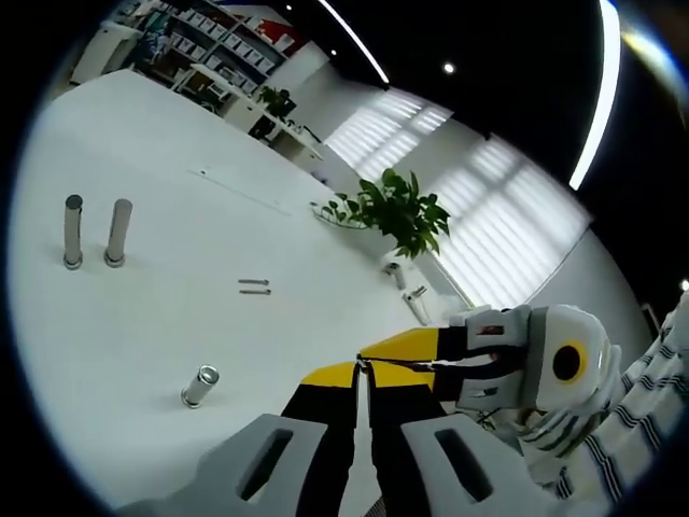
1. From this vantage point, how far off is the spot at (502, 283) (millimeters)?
Roughly 2062 mm.
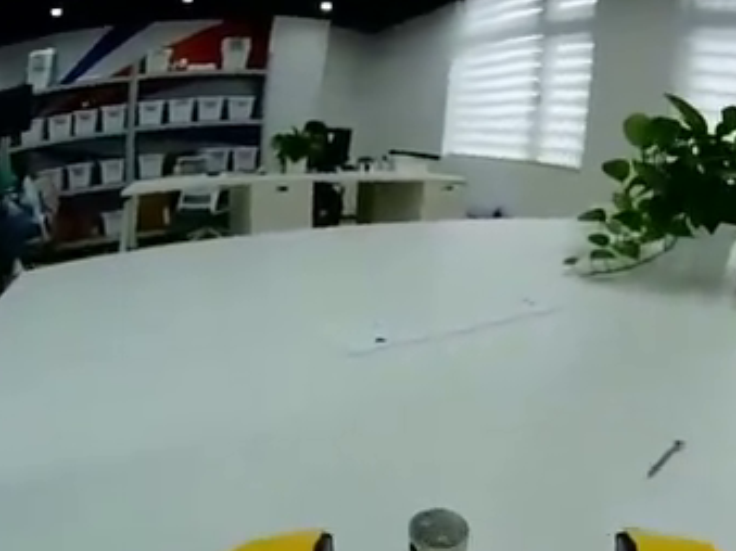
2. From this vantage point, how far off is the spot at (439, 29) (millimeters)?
Roughly 4310 mm.
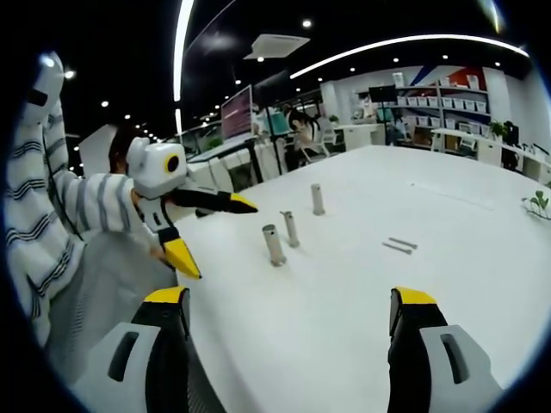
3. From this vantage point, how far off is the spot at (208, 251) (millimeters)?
Roughly 345 mm.
